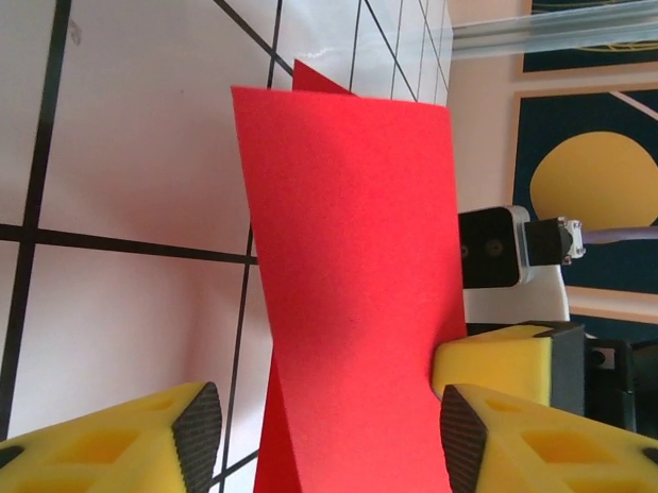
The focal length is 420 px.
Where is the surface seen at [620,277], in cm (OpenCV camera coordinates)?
(43.9, 4.7, 63.3)

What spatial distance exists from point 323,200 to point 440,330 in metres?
0.063

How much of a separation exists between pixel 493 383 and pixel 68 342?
5.10 inches

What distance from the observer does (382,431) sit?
0.125 m

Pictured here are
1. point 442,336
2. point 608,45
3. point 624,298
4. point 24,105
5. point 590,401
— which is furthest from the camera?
point 608,45

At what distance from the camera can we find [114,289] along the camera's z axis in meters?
0.131

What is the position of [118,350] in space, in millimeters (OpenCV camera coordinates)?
(-68, 33, 134)

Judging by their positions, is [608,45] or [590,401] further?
[608,45]

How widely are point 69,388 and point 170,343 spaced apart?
0.130 ft

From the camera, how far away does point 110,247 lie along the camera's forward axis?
0.128m

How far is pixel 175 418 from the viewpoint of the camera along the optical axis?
7.3cm

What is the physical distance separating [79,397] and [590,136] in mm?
766

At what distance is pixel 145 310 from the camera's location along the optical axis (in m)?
0.143

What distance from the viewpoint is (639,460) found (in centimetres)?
6.2

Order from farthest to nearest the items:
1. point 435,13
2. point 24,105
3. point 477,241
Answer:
point 435,13
point 477,241
point 24,105

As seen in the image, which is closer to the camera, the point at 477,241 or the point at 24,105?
the point at 24,105

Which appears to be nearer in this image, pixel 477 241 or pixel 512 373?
pixel 512 373

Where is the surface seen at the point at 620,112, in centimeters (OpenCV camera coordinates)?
(45.6, -21.0, 65.7)

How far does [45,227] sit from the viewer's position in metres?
0.110

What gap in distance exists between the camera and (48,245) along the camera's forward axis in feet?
0.364

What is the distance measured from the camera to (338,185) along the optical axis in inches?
4.66

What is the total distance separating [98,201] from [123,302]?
33 mm

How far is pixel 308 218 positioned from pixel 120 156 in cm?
6.5
